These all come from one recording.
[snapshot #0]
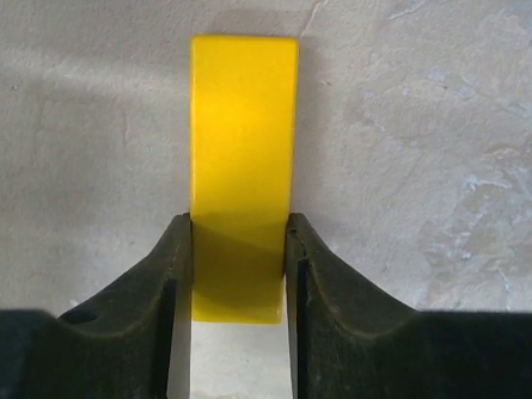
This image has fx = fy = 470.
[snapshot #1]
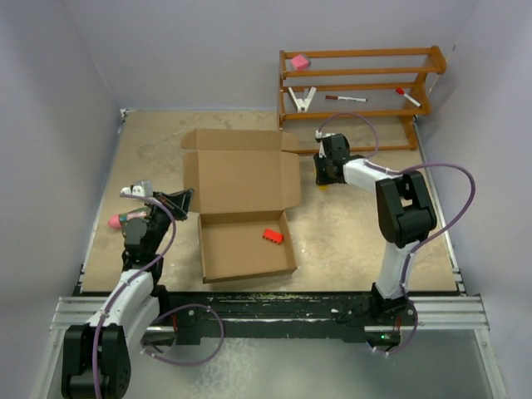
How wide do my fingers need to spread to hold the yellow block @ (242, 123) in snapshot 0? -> Best guess: 1.2 inches.
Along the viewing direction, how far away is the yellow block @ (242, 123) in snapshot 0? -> Looks like 5.3 inches.
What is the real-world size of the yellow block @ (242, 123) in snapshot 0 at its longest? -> 3.5 inches, roughly.
